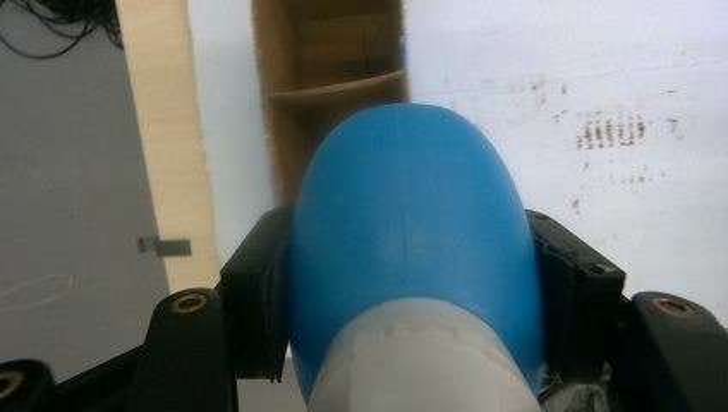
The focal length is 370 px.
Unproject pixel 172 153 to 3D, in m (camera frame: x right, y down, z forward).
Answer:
(-0.223, -0.061, 0.435)

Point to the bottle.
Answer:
(412, 249)

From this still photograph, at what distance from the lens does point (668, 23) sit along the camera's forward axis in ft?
1.259

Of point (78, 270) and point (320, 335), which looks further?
point (78, 270)

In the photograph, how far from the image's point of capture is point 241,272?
69 millimetres

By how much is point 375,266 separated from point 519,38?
0.407 metres

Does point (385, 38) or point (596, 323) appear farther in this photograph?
point (385, 38)

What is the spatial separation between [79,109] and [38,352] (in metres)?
0.764

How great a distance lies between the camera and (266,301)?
0.072 meters

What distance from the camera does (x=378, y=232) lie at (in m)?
0.073

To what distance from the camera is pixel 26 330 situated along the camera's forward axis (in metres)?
1.134

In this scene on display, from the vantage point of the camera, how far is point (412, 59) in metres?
0.398

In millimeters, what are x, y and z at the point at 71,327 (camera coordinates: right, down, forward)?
(-892, 373, 1129)

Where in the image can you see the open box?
(335, 78)

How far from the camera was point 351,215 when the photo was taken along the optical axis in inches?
2.99

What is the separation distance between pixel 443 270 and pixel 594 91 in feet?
1.390

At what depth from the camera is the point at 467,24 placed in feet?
1.284

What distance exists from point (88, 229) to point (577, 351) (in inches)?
51.92

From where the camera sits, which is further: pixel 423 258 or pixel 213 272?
pixel 213 272
